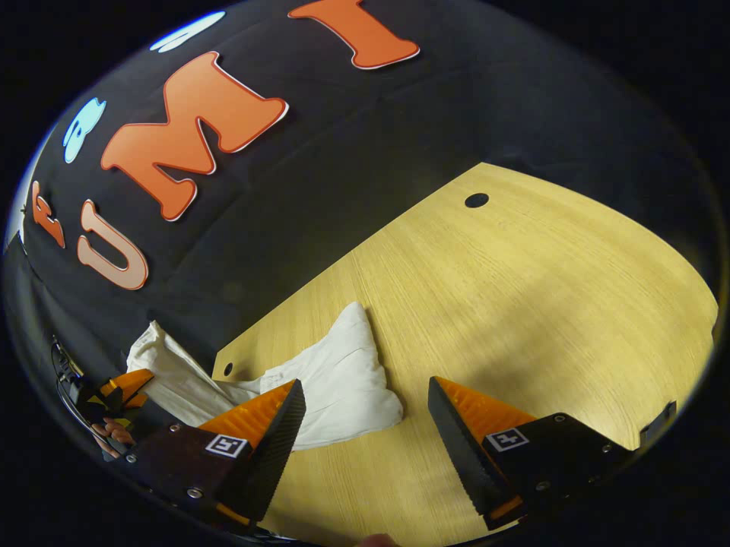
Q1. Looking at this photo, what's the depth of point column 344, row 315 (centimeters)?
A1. 38.4 cm

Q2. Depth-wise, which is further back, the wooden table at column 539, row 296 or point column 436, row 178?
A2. point column 436, row 178

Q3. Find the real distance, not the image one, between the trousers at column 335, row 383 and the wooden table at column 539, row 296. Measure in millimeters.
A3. 292 mm

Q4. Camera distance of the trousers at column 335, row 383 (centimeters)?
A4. 28.3 cm

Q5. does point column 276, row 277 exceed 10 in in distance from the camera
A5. yes

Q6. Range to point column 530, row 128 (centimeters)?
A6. 39.2 cm

